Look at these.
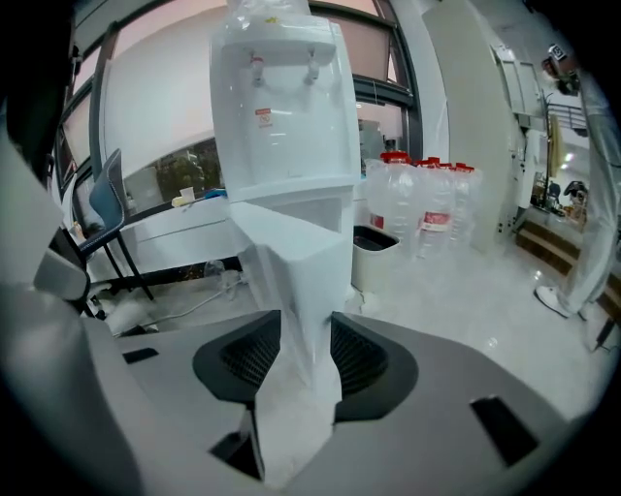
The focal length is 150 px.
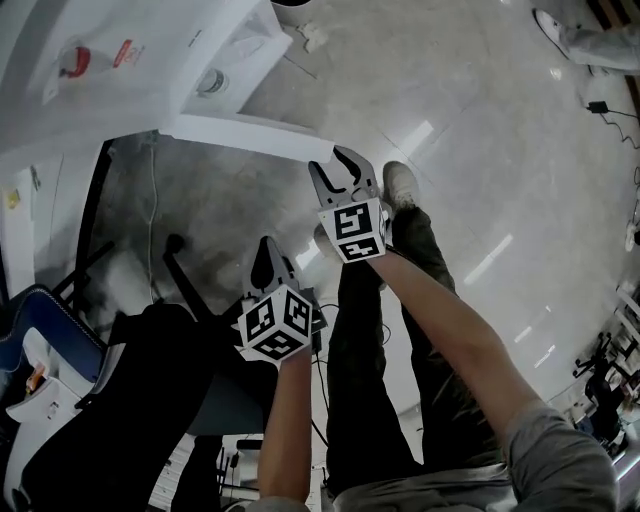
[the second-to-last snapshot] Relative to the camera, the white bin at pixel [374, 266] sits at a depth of 466 millimeters.
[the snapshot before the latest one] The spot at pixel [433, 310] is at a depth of 409 millimeters.
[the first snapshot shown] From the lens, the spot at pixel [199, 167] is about 803 millimeters away.
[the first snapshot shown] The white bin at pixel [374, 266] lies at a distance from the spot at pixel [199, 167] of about 1196 millimeters.
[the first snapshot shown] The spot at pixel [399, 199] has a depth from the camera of 500 millimeters.
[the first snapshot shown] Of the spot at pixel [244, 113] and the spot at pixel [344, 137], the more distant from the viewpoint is the spot at pixel [344, 137].
